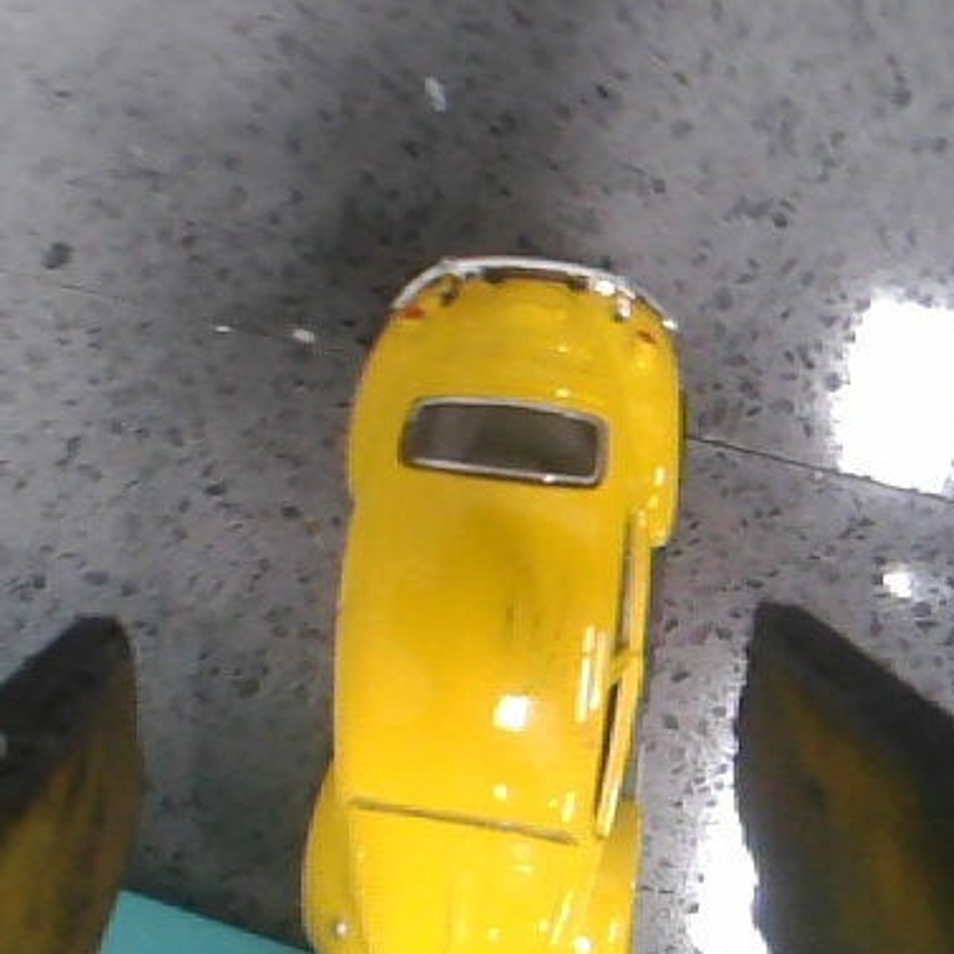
Tell me the distance from the camera to the yellow beetle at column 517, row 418. (in cm) Just the number.
Answer: 15.9
How far do I need to slide sideways to line up with the yellow beetle in cm? Just the number. Positive means left.
Answer: -1.3
Tell me the up/down offset of the yellow beetle relative to the end effector's line of sight in the wrist image. (in cm) Just the number. Use signs: + is down.
Answer: -1.5
